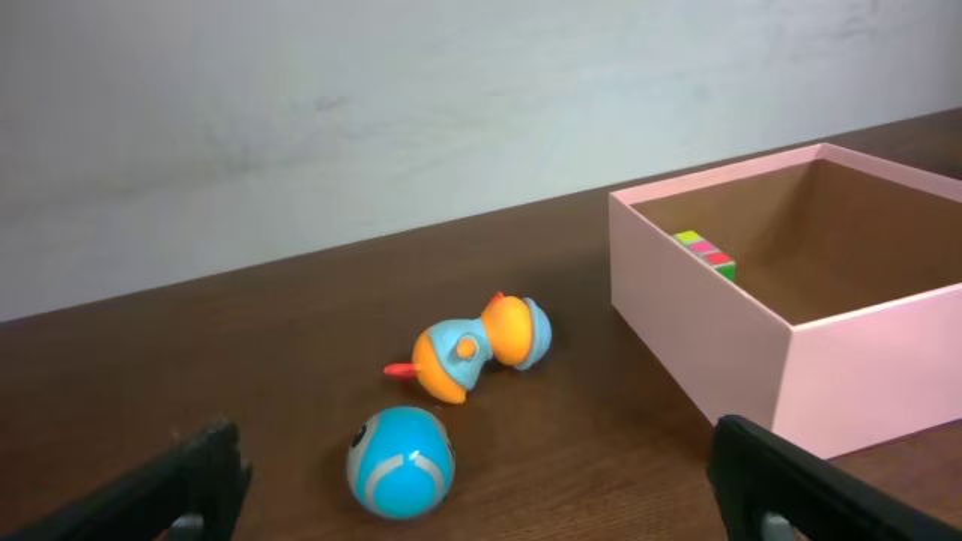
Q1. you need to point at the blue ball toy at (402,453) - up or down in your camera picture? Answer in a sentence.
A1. To point straight at the blue ball toy at (402,453), the robot's hand shifts in its camera picture down.

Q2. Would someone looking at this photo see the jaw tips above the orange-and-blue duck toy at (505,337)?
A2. No.

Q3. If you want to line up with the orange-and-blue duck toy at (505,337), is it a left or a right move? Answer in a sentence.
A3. Horizontally, the orange-and-blue duck toy at (505,337) is offset from the gripper to the right.

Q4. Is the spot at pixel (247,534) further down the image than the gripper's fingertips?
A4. Yes.

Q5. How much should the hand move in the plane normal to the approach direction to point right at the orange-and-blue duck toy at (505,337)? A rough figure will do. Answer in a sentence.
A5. The alignment correction needed for the orange-and-blue duck toy at (505,337) in gripper coordinates is 2cm right and 12cm down.

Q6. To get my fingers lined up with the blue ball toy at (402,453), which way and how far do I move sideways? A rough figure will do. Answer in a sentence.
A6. I need to move sideways to line up with the blue ball toy at (402,453), and the move is 4cm left.

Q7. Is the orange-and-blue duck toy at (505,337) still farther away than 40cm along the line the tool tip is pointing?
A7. no

